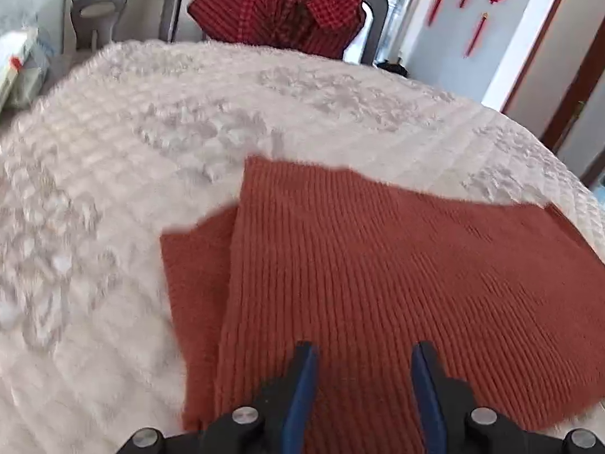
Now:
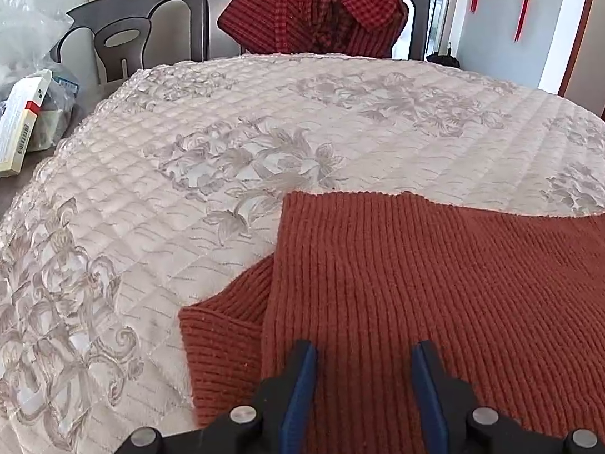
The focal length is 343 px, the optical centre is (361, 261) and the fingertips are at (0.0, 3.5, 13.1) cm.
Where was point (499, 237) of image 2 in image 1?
[418, 209]
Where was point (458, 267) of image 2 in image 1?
[383, 225]
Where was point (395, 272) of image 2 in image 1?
[333, 222]
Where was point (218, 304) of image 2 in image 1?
[191, 231]
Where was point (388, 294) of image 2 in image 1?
[327, 236]
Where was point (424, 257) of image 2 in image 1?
[356, 215]
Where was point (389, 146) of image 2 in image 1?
[333, 133]
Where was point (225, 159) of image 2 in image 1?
[193, 129]
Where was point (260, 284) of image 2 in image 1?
[224, 222]
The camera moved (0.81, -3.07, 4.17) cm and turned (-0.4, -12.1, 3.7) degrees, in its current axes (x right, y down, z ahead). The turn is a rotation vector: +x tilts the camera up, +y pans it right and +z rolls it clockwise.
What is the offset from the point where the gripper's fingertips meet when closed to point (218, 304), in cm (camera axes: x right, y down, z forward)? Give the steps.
In image 1: (191, 231)
Lens distortion: noticeable, but triangulation still works here
Corrected for the turn = (191, 231) rotated by (0.4, 12.1, -3.7) degrees = (272, 239)
Disparity in y = 239 − 304 = -65 px
Pixels from centre = 239 − 261 = -22 px
Depth = (focal length × move down − pixels from centre × move ahead) ÷ disparity = (343 × (-3.07) − (-22) × 4.17) ÷ (-65) = (-1053.01 − (-91.74)) ÷ (-65) = -961.27 ÷ (-65) = 14.8 cm
Right of the camera ≈ -6.6 cm
Down from the camera ≈ 2.0 cm
Offset = (right, down, depth) − fingertips = (-6.6, 2.0, 14.8) − (0.0, 3.5, 13.1) = (-6.6, -1.5, 1.7) cm
Is that point where the fingertips would close? no
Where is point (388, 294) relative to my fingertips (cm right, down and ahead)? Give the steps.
In image 1: (327, 236)
Lens distortion: small
Corrected for the turn = (327, 236) rotated by (0.4, 12.1, -3.7) degrees = (398, 233)
Disparity in y = 233 − 294 = -61 px
Pixels from centre = 233 − 261 = -28 px
Depth = (focal length × move down − pixels from centre × move ahead) ÷ disparity = (343 × (-3.07) − (-28) × 4.17) ÷ (-61) = (-1053.01 − (-116.76)) ÷ (-61) = -936.25 ÷ (-61) = 15.3 cm
Right of the camera = (x − centre x) × depth ÷ focal length = (388 − 361) × 15.3 ÷ 343 = 1.2 cm
Down from the camera = (y − centre y) × depth ÷ focal length = (294 − 261) × 15.3 ÷ 343 = 1.5 cm
Offset = (right, down, depth) − fingertips = (1.2, 1.5, 15.3) − (0.0, 3.5, 13.1) = (1.2, -2.0, 2.2) cm
Is that point where the fingertips would close? no
